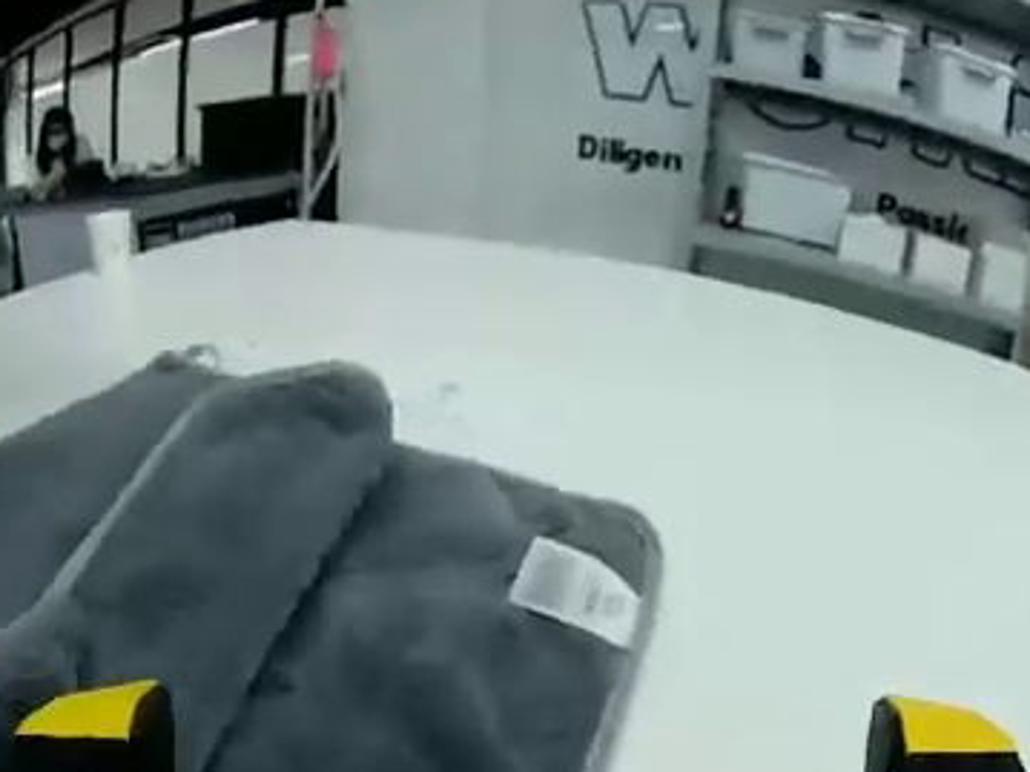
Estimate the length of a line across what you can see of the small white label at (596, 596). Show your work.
True size ≈ 5.2 cm
Edge pixels: (519, 566), (639, 613)
Size in pixels = √((639 - 519)² + (613 - 566)²) = 129 px
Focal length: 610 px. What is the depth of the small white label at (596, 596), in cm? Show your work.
Distance from the camera = focal length × true size / size in pixels = 610 × 5.2 / 129 = 24.6 cm
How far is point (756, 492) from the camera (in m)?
0.327
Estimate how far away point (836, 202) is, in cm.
178.5
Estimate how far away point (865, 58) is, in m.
1.355
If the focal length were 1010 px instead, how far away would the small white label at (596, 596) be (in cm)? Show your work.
Distance from the camera = focal length × true size / size in pixels = 1010 × 5.2 / 129 = 40.7 cm
